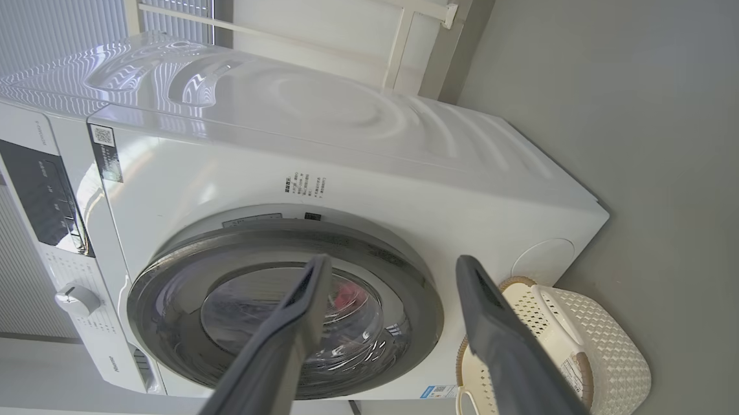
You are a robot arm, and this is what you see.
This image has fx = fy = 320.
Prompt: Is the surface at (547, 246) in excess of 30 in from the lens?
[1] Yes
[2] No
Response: [2]

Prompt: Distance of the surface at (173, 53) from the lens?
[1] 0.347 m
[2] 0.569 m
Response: [2]

